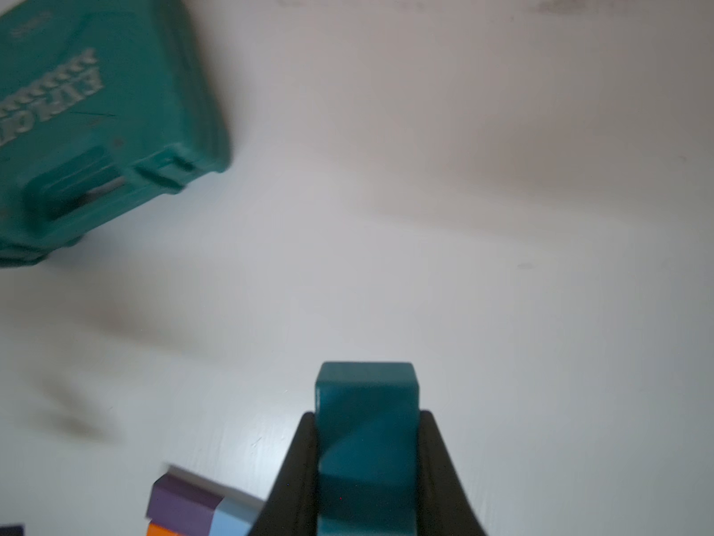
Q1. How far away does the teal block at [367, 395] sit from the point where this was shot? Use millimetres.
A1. 80

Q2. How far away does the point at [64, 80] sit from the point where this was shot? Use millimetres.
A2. 246

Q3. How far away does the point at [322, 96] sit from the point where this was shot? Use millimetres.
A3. 270

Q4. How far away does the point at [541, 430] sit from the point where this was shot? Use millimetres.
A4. 232

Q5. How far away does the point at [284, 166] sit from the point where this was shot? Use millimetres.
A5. 271

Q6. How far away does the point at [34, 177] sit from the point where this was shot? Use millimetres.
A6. 244

